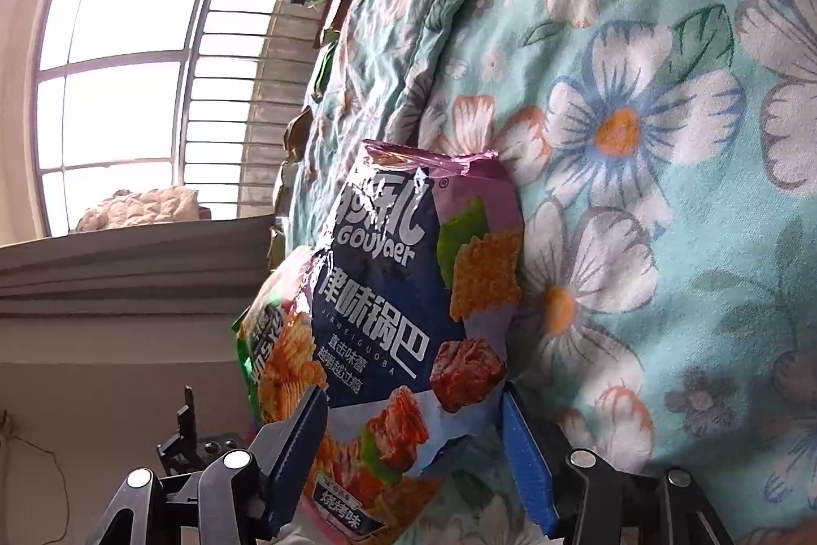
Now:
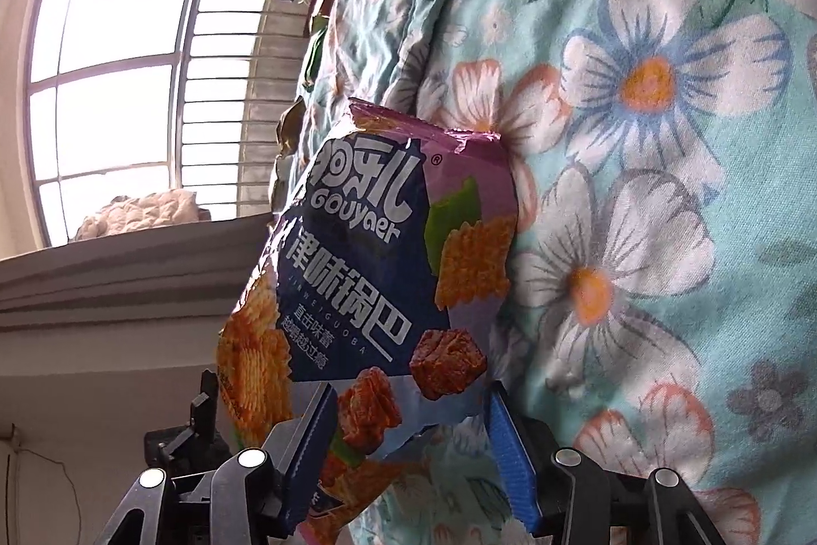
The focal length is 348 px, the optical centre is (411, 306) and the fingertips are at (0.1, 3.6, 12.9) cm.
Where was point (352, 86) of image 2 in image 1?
[360, 103]
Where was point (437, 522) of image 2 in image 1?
[423, 515]
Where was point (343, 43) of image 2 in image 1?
[353, 61]
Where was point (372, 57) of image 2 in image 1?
[380, 79]
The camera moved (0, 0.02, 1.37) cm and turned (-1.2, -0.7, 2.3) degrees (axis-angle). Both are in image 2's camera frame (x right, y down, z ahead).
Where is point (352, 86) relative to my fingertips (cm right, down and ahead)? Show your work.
Same point in image 1: (360, 103)
Lens distortion: too large to triangulate
Estimated depth: about 15.6 cm
Right of the camera: about -3.1 cm
Down from the camera: about -11.7 cm
From the fingertips = (right, down, depth) - fingertips = (-3.1, -11.7, 15.6) - (0.1, 3.6, 12.9) = (-3.2, -15.3, 2.7) cm
Is that point where the fingertips would close? no
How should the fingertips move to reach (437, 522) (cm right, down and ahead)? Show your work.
Same point in image 1: (423, 515)
Lens distortion: too large to triangulate
Estimated depth: about 12.2 cm
Right of the camera: about 1.0 cm
Down from the camera: about 8.8 cm
From the fingertips = (right, down, depth) - fingertips = (1.0, 8.8, 12.2) - (0.1, 3.6, 12.9) = (0.9, 5.2, -0.7) cm
Is that point where the fingertips would close? no
